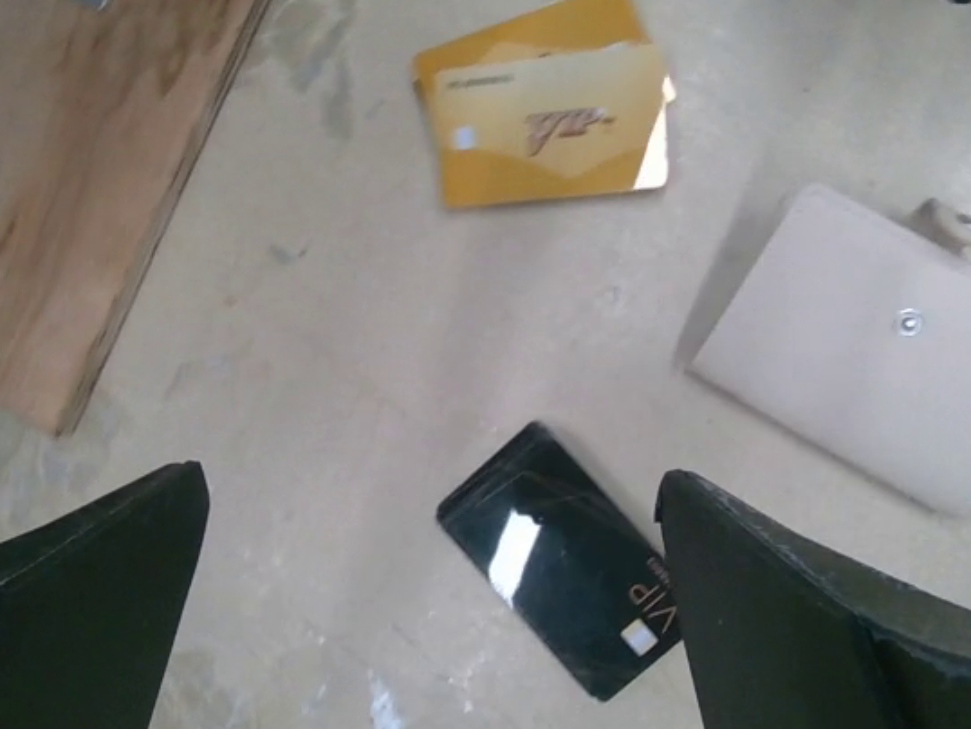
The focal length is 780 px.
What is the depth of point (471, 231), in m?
0.308
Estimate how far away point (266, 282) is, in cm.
32.3
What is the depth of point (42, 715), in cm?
9.0
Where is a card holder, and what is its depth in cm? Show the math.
Pixel: (878, 343)
Opposite edges: (841, 459), (955, 254)
Span in pixels = sqrt((955 - 841)^2 + (459 - 254)^2) = 235 px
Actual span: about 7.8 cm
Distance = focal length * actual span / span in pixels = 780 * 7.8 / 235 = 25.9 cm
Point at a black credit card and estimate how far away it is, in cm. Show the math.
Pixel: (574, 569)
Opposite edges: (483, 467), (656, 659)
Span in pixels = sqrt((656 - 483)^2 + (659 - 467)^2) = 258 px
Actual span: about 9.4 cm
Distance = focal length * actual span / span in pixels = 780 * 9.4 / 258 = 28.4 cm
